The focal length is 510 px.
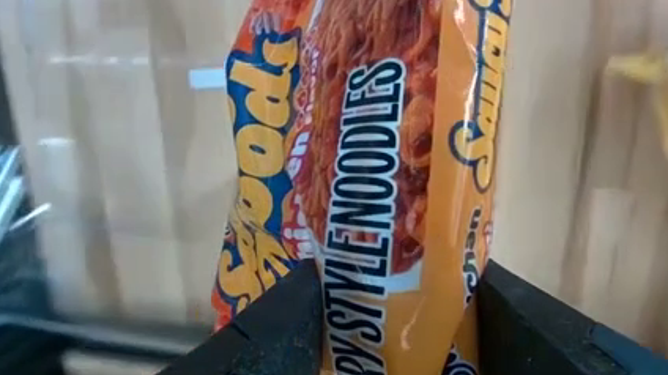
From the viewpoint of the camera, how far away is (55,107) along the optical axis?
300 mm

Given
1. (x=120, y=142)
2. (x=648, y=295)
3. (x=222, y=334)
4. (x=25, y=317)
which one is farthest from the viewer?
(x=25, y=317)

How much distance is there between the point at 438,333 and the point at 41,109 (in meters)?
0.297

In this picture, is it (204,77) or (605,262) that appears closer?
(605,262)

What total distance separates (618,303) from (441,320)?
20.6cm

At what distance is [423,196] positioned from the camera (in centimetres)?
8.1

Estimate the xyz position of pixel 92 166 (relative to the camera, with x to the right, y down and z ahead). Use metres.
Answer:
(-0.140, -0.012, 0.304)

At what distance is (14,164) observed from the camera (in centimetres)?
31.9

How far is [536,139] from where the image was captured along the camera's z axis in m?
0.233

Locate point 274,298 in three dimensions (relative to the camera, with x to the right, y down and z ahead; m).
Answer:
(-0.009, 0.018, 0.083)

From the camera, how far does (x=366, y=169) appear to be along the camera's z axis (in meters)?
0.088

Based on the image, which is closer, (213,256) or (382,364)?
(382,364)

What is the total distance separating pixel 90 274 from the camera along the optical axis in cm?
32.8

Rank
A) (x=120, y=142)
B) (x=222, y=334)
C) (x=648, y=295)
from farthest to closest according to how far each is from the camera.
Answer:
(x=120, y=142) > (x=648, y=295) > (x=222, y=334)

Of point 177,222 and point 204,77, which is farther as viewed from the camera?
point 177,222

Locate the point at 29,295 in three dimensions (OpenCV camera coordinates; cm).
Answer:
(-19.5, 6.9, 33.4)

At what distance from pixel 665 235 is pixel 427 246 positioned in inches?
8.00

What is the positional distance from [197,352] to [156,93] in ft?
0.778

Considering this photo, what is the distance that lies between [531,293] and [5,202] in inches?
12.94

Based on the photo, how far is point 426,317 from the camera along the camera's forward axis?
0.268 ft

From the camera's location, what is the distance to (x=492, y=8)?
0.082 m

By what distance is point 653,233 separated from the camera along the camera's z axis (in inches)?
9.05

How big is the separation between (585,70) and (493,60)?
0.538ft
